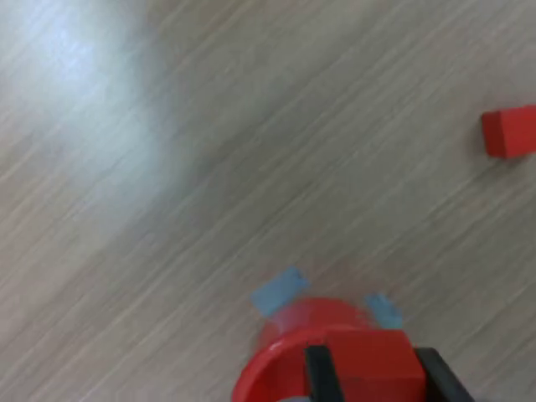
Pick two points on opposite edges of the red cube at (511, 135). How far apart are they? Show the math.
True size ~ 2.5 cm
Endpoints: (507, 109), (515, 156)
Size in the image = sqrt((515 - 507)**2 + (156 - 109)**2) = 48 px
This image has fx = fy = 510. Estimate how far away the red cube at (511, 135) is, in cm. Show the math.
Distance from the camera = focal length * true size / size in the image = 510 * 2.5 / 48 = 26.6 cm
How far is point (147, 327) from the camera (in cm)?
31.1
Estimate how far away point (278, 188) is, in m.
0.300
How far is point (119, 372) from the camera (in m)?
0.314
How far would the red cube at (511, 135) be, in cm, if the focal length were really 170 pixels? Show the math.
Distance from the camera = focal length * true size / size in the image = 170 * 2.5 / 48 = 8.9 cm
